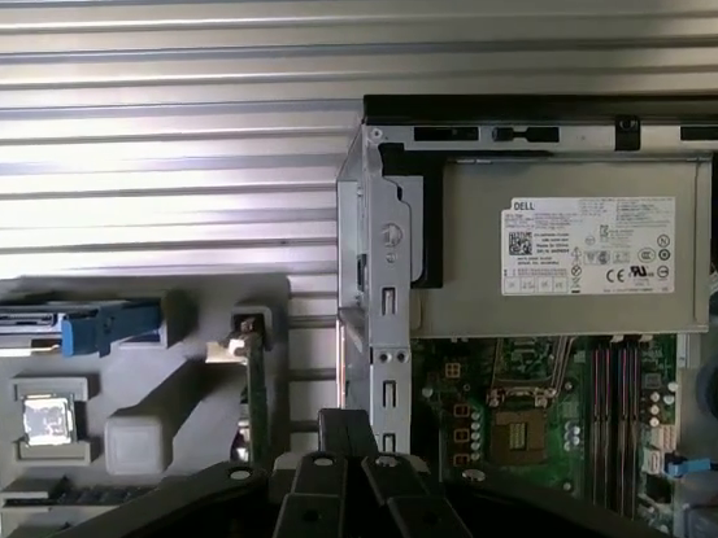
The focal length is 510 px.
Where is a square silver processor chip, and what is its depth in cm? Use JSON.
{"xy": [48, 412], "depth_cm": 36.2}
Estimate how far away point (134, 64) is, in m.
0.37
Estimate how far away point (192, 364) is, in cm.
36.1
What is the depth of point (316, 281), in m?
0.38
